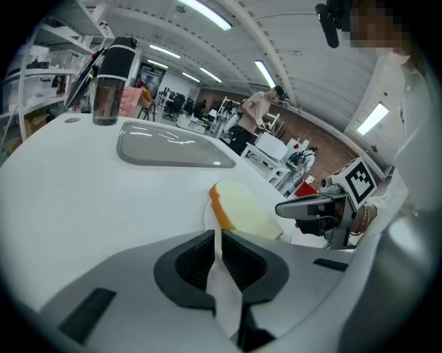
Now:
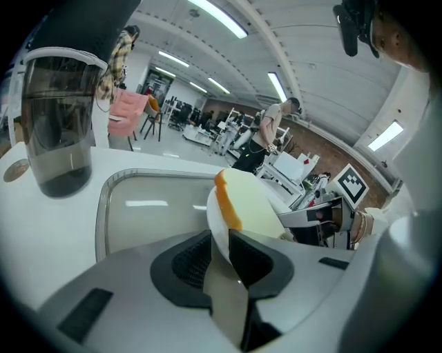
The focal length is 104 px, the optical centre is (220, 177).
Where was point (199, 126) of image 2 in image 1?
[192, 115]
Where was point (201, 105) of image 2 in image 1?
[195, 94]
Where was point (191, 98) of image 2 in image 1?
[184, 88]
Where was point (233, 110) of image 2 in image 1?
[225, 99]
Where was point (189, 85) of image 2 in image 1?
[182, 75]
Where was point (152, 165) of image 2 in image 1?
[144, 122]
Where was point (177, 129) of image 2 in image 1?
[170, 119]
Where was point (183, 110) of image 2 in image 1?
[176, 101]
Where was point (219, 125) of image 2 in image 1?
[210, 113]
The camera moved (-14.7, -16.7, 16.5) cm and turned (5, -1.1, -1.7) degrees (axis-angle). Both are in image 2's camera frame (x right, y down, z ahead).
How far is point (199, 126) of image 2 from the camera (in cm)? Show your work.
Match in image 1: (192, 115)
Lens distortion: too large to triangulate
Depth by eye ~ 320.2 cm
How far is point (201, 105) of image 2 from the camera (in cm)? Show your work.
Match in image 1: (195, 94)
Lens distortion: too large to triangulate
Depth by eye ~ 500.8 cm
